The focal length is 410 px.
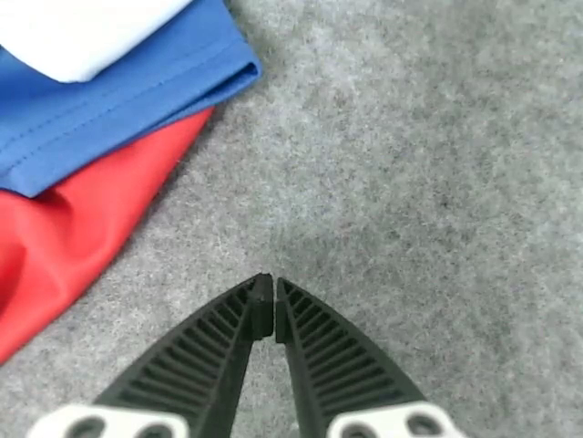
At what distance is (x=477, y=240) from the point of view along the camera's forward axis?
0.205 metres

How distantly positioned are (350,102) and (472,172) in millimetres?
70

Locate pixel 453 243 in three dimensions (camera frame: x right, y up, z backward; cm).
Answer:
(7.6, -1.2, -20.5)

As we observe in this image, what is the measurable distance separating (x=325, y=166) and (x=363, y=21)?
2.98 inches

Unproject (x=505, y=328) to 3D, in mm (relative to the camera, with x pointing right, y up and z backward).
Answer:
(98, -52, -198)

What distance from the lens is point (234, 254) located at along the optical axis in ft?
0.651

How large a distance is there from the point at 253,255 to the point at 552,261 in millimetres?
147

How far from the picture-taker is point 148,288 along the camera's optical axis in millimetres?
197

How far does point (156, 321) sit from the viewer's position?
0.196m

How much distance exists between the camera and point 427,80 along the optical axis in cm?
20.6

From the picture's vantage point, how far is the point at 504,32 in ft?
0.683

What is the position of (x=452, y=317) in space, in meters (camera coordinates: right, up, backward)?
(0.074, -0.047, -0.201)

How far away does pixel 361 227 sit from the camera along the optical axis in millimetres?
203

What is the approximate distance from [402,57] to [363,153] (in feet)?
0.171

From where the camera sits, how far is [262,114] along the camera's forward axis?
0.202 meters

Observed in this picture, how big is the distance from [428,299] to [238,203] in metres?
0.105

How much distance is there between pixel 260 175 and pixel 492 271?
124mm

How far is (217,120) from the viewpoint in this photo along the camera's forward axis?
203mm
